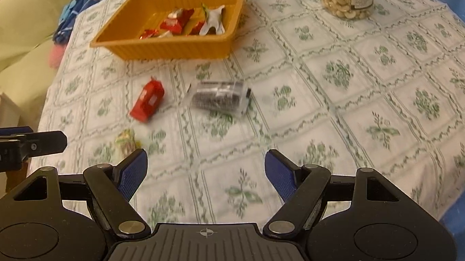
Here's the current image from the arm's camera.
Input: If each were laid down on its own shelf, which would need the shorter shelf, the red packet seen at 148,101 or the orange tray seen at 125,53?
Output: the red packet
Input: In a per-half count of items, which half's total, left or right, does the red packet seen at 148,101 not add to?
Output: right
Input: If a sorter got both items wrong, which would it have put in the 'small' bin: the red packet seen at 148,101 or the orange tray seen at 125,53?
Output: the orange tray
